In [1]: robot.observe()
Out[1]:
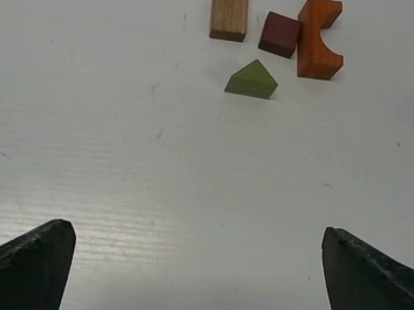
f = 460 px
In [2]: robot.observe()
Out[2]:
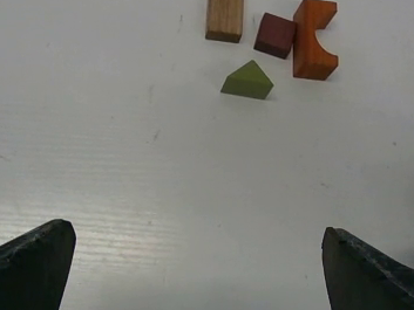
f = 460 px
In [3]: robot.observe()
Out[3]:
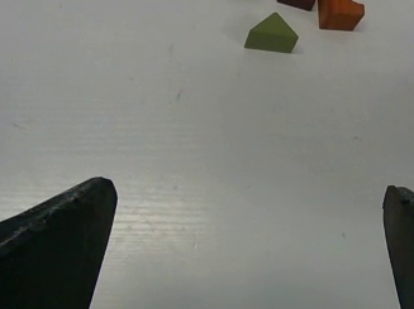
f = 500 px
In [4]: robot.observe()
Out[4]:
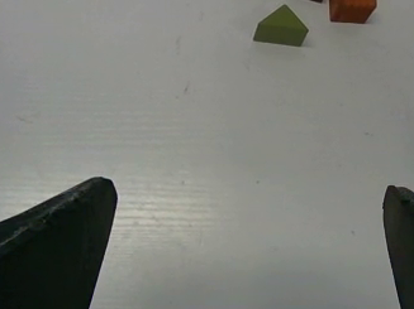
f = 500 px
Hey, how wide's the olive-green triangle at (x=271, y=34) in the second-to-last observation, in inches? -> 1.4 inches
